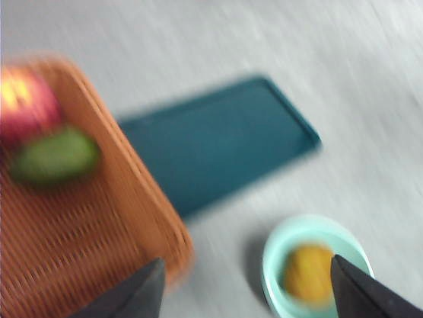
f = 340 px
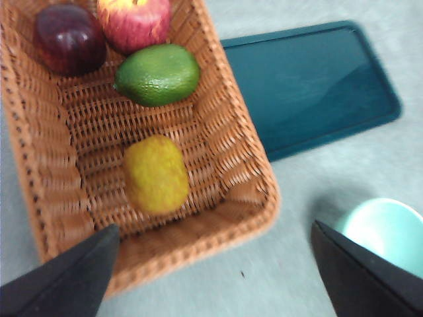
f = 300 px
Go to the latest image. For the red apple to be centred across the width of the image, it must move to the right.
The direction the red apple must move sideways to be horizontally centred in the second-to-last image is right.
